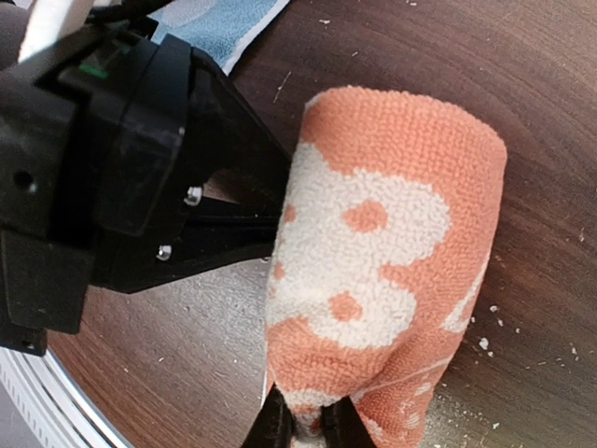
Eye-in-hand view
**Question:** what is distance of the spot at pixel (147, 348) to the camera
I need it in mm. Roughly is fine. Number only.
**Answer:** 154

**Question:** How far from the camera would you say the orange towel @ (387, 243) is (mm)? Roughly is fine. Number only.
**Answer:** 69

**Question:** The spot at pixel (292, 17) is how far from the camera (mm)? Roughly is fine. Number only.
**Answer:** 147

